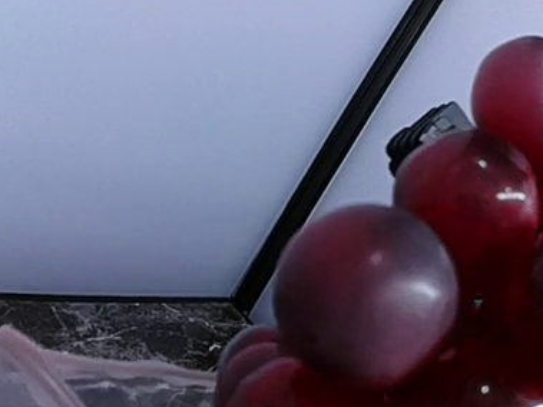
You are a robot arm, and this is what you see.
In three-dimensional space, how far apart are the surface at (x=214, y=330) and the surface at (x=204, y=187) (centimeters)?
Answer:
Around 19.8 centimeters.
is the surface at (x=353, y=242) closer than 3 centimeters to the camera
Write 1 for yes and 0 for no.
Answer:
0
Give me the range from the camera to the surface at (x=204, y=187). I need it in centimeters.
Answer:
Depth: 65.4 centimeters.
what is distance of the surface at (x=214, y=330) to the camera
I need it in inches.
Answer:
26.3 inches.
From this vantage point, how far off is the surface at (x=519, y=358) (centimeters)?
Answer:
Approximately 6.1 centimeters.
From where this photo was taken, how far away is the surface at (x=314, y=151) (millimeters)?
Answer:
Looks like 771 millimeters.
